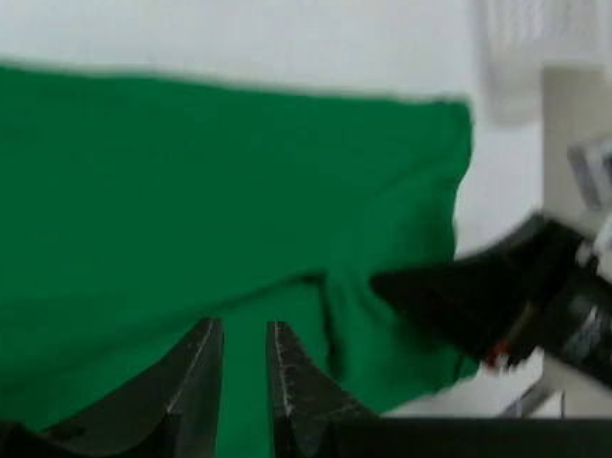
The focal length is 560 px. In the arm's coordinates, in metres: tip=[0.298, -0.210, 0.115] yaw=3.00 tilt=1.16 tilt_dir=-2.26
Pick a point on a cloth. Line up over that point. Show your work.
Cloth: pixel (30, 229)
Where the gripper would land: (57, 315)
Gap right in the picture ≈ -0.013 m
Gap up in the picture ≈ 0.032 m
Picture right, in the arm's axes = (cos(yaw), sin(yaw)) = (cos(3.00), sin(3.00)) = (-0.990, 0.141)
Picture up, in the arm's axes = (-sin(yaw), cos(yaw)) = (-0.141, -0.990)
Move = gap right × picture right + gap up × picture up = -0.013 × (-0.990, 0.141) + 0.032 × (-0.141, -0.990) = (0.008, -0.034) m
Target = tip + move = (0.298, -0.210) + (0.008, -0.034) = (0.306, -0.244) m
Length of the move = √(0.008² + (-0.034)²) = 0.035 m
Lined up before moving (within 0.02 m)? 0.035 ≥ 0.02, so no
